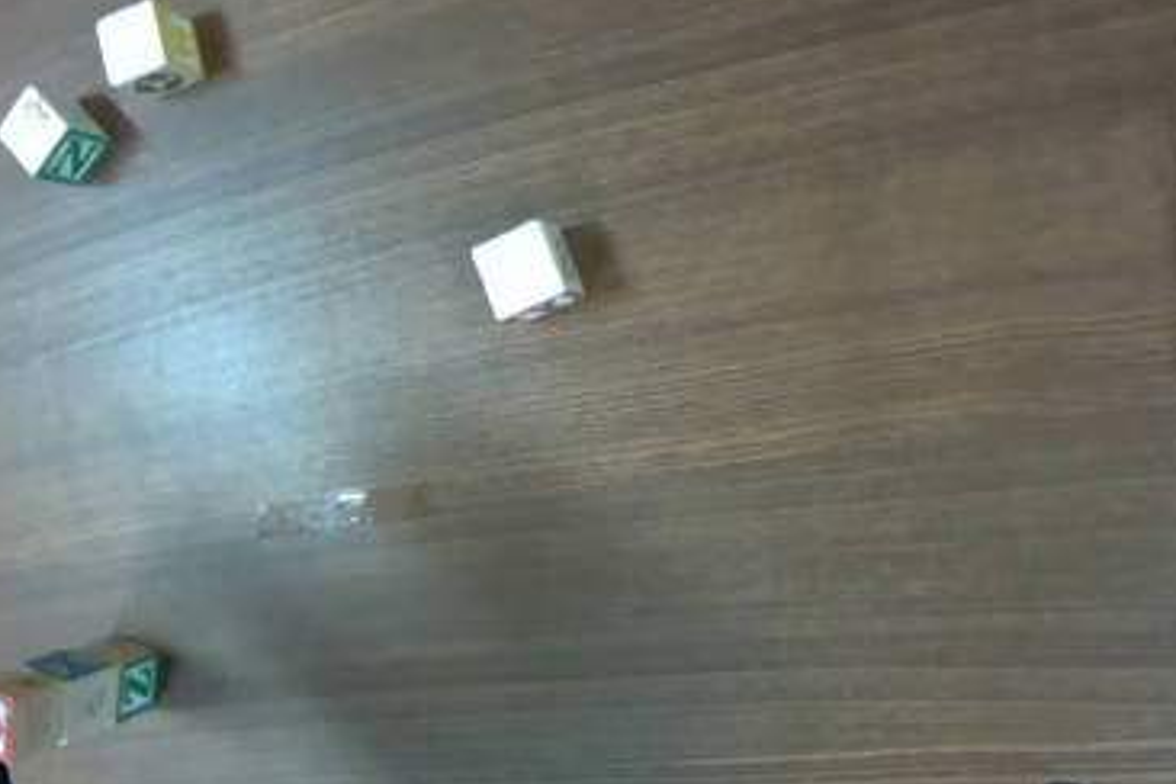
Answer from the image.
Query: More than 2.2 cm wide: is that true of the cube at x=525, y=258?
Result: Yes
